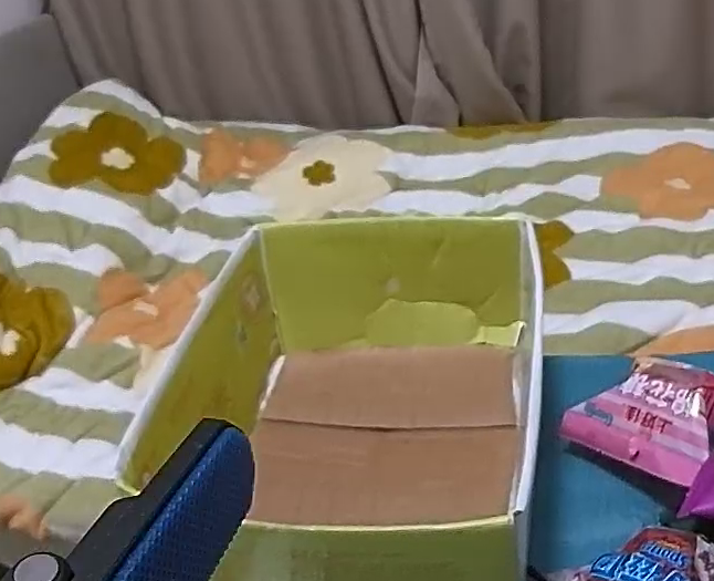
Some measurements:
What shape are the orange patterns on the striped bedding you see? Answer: They are shaped like flowers with rounded petals.
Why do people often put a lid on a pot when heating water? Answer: A lid keeps the heat in, so the water boils sooner.
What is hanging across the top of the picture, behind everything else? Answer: It is a greyish-brown curtain.
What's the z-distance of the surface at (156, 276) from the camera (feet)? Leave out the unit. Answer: 4.0
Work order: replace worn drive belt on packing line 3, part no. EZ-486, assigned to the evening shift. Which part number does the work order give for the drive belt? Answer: The part number for the drive belt is EZ-486.
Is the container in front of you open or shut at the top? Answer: Open at the top
